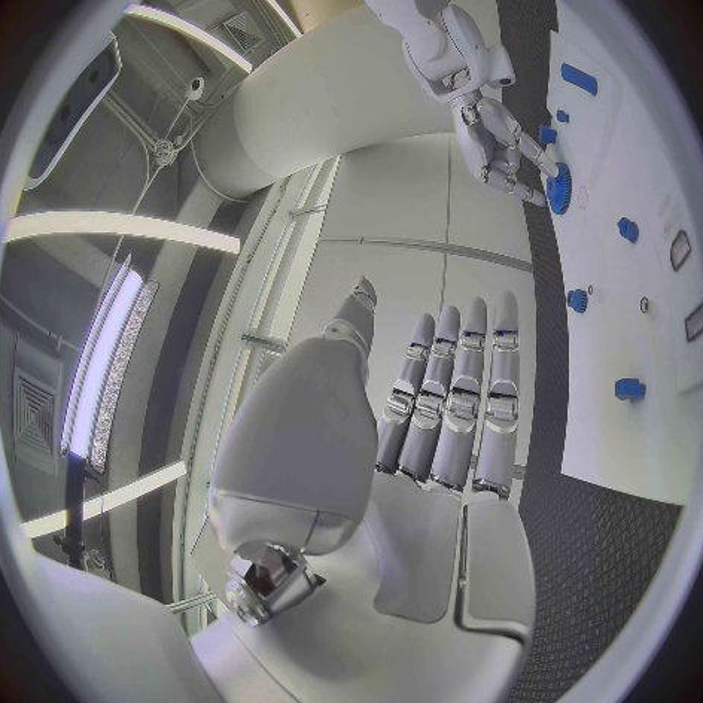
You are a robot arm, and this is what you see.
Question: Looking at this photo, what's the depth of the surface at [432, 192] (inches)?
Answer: about 42.9in

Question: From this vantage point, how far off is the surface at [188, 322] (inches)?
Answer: about 64.9in

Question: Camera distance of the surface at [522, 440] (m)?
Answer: about 0.681m

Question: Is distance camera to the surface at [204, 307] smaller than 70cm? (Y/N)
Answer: N

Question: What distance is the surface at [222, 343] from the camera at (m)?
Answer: about 1.653m

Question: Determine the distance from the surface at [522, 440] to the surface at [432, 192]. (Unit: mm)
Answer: about 1233mm

